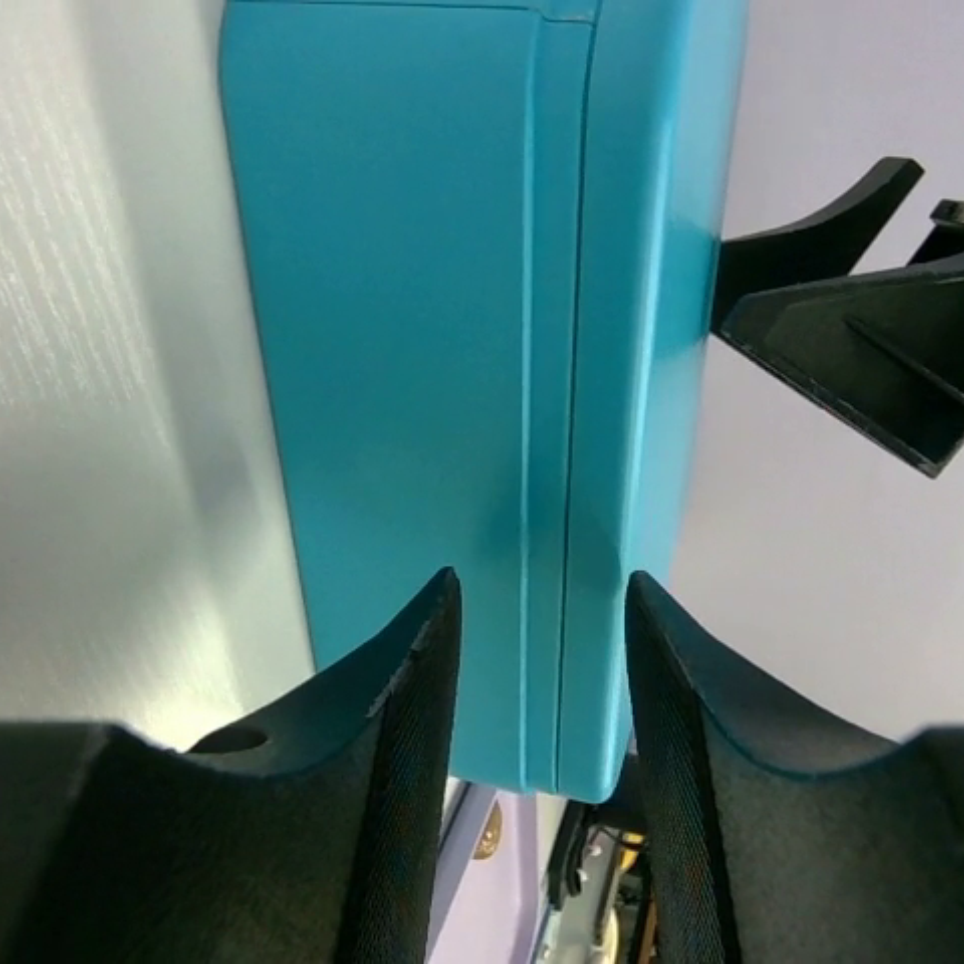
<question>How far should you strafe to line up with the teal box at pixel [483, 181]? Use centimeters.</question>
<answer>Left by 0.7 cm</answer>
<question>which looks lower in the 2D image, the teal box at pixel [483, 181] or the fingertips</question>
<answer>The fingertips</answer>
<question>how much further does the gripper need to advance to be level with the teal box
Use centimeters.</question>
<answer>~2.6 cm</answer>
